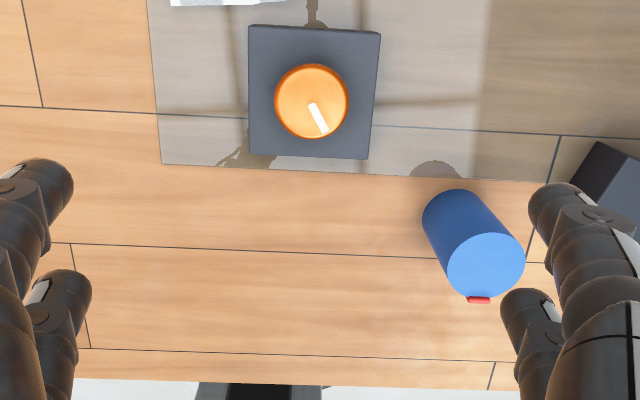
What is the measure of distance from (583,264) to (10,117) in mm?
429

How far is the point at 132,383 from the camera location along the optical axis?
4.844ft

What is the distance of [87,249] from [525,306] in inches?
15.97

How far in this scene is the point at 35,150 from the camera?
379 mm

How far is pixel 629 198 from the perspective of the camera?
35.7cm

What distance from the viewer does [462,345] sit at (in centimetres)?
47.6

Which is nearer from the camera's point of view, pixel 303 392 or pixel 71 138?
pixel 71 138

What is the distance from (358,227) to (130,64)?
0.242 meters

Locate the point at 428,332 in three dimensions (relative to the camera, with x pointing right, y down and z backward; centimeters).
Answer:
(11.7, 14.2, -46.8)

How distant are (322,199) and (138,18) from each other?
0.211 metres

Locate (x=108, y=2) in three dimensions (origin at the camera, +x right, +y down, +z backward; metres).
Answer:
(-0.162, -0.151, -0.333)

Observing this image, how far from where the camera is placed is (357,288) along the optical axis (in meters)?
0.443

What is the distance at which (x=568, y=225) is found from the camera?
0.341 feet

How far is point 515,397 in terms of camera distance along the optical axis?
1532 millimetres

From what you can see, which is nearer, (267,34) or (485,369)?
(267,34)

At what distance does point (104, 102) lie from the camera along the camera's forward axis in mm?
363

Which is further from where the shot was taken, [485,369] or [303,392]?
[303,392]

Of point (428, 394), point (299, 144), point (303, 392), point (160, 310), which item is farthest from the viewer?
point (428, 394)

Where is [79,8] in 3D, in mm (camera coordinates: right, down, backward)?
(-185, -147, -334)

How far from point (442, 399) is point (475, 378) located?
1176 millimetres

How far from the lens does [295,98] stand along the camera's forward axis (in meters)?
0.317

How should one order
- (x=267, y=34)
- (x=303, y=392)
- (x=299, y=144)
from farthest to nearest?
(x=303, y=392) → (x=299, y=144) → (x=267, y=34)

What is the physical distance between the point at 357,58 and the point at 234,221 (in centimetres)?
18.6
